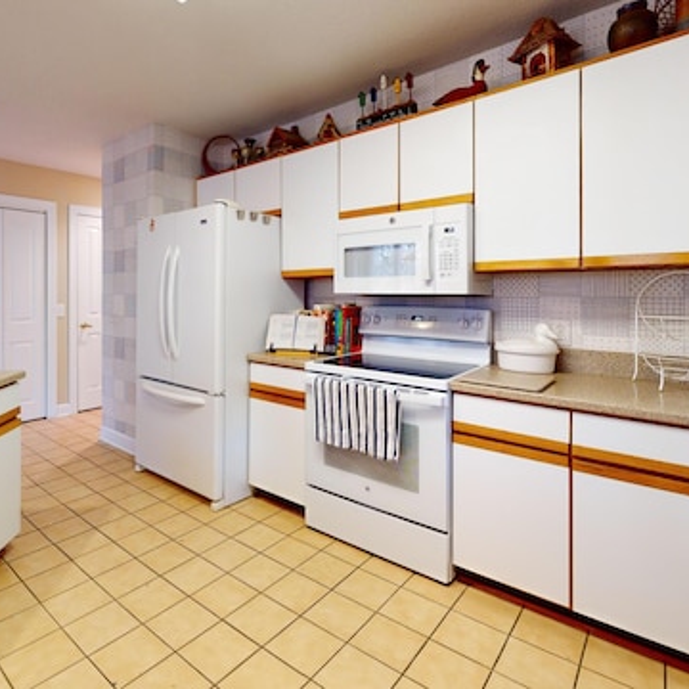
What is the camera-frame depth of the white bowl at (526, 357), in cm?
206.1
